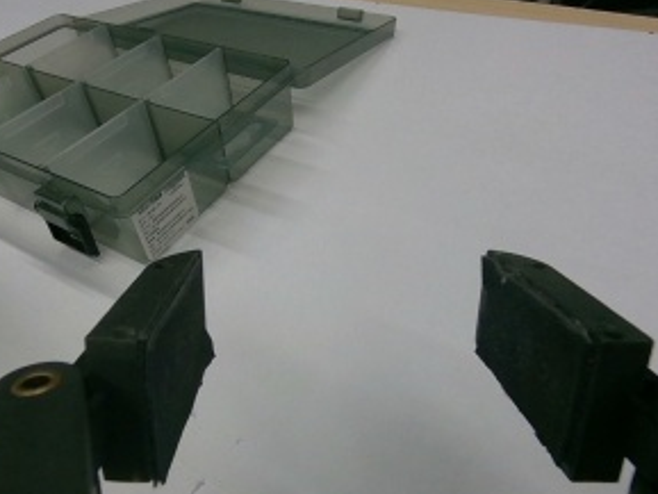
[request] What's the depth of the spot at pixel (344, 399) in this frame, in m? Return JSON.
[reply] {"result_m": 0.175}
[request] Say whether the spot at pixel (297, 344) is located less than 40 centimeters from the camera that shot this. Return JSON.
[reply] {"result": true}
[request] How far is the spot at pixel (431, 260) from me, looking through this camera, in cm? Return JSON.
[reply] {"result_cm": 21.9}
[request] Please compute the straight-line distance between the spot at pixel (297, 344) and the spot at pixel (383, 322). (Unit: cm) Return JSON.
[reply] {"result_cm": 3.5}
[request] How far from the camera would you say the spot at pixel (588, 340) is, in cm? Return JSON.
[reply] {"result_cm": 6.9}
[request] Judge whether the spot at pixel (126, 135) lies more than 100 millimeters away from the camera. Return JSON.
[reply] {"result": true}
